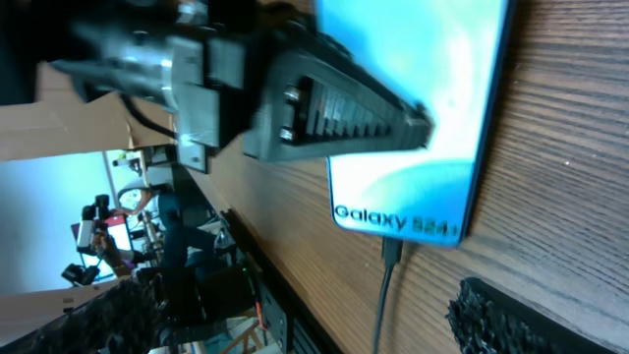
Lining my fingers up with the phone takes a sideways move of 4.7 cm right.
Ignoring sideways offset, the phone is ahead of the fingertips along the gripper's pointing direction by 7.0 cm.
Per the wrist feed, pointing the jaws at the phone needs a move up.
